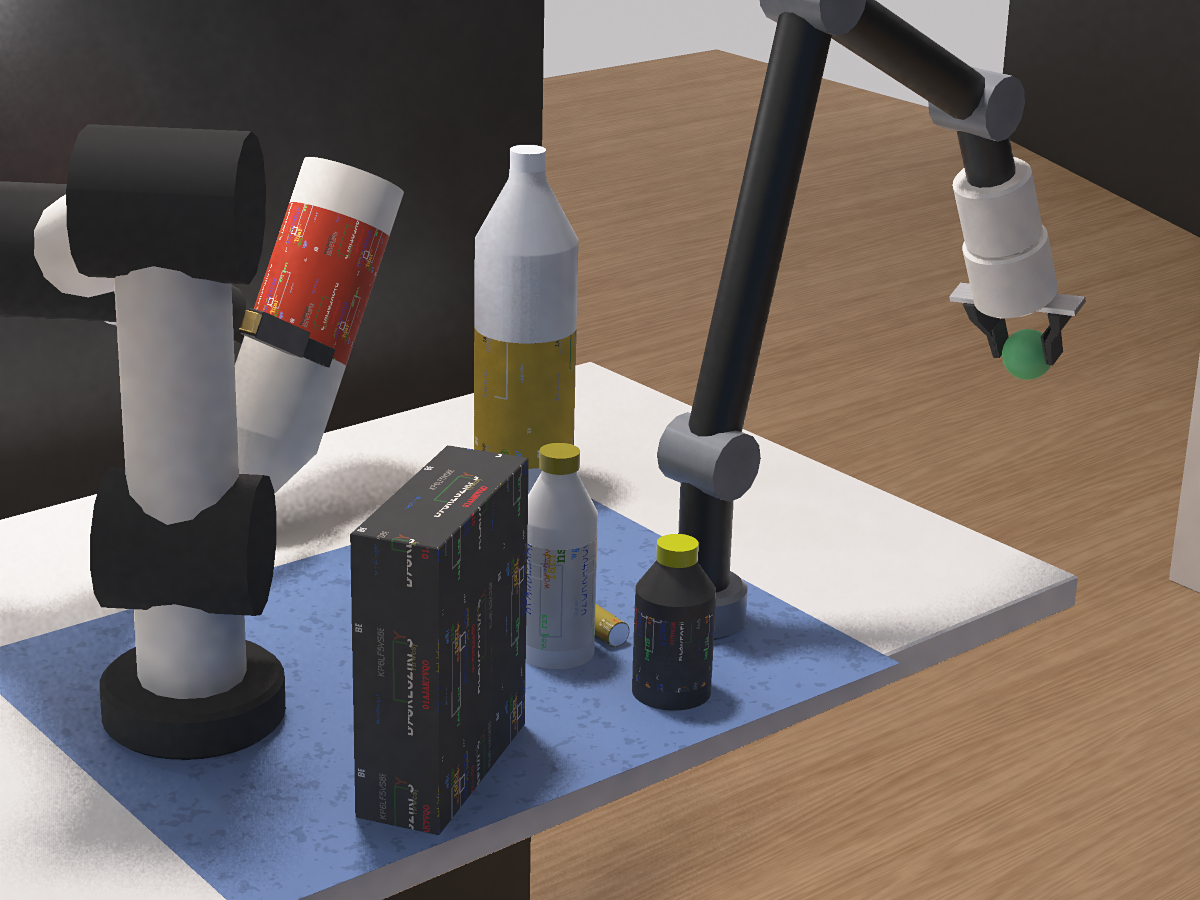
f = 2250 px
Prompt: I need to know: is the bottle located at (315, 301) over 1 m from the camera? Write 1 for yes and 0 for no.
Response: 1

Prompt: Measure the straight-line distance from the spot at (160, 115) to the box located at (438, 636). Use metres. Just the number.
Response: 0.77

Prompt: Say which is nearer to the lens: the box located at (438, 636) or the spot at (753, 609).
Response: box located at (438, 636)

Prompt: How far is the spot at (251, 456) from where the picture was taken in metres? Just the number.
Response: 1.85

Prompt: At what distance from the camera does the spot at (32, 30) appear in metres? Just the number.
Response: 1.90

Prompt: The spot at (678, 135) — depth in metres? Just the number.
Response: 6.84

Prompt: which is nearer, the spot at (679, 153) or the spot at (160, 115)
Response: spot at (160, 115)

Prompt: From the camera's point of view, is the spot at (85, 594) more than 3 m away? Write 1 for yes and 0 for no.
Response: 0

